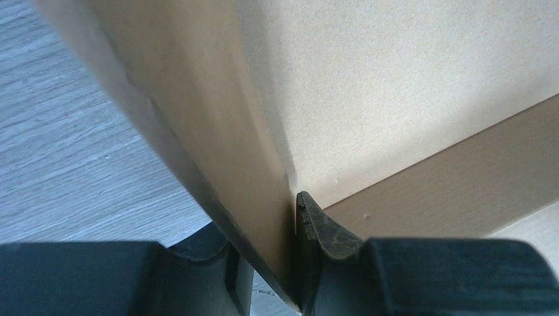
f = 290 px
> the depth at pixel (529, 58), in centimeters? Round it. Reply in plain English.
The camera sees pixel (529, 58) at a depth of 18 cm.
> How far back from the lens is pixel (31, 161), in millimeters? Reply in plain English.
Relative to the camera, pixel (31, 161) sits at a depth of 131 mm.
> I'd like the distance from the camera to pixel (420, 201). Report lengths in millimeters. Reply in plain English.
Pixel (420, 201) sits 187 mm from the camera.
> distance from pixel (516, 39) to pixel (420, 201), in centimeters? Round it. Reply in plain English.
Pixel (420, 201) lies at a distance from pixel (516, 39) of about 11 cm.
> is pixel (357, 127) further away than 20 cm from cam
No.
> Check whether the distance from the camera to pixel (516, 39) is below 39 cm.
Yes.
